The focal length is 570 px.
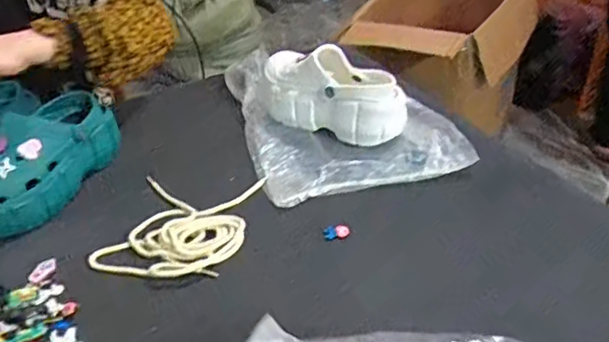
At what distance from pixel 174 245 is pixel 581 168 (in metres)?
1.757

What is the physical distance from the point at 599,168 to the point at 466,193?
1.474 meters

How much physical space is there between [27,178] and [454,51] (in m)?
1.164

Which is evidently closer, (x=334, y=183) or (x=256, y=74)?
(x=334, y=183)

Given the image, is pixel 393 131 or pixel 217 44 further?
pixel 217 44

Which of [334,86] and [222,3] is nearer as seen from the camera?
[334,86]

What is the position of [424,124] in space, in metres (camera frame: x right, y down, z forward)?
(0.169, -0.066, 0.806)

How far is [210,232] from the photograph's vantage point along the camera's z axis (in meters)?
0.675

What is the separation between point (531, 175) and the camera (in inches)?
29.82

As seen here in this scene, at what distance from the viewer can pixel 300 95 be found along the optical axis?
0.841 meters

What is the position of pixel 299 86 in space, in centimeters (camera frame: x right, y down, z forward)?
(-0.8, -12.4, 83.8)

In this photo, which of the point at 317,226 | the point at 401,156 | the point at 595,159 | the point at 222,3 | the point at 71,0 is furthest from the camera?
the point at 222,3

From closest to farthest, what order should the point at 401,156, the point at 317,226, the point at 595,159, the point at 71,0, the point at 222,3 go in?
1. the point at 317,226
2. the point at 401,156
3. the point at 71,0
4. the point at 595,159
5. the point at 222,3

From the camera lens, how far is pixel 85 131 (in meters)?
0.777

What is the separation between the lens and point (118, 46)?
853 millimetres

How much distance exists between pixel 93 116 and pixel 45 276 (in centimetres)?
25.5

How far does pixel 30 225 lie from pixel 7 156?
0.091 meters

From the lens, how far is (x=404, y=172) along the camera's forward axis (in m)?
0.739

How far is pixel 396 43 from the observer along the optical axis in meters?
1.656

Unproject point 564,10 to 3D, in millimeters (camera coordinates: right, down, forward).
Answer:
(1165, -720, 2563)

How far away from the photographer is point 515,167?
787mm

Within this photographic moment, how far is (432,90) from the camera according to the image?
139.6cm

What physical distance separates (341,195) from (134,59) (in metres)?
0.392
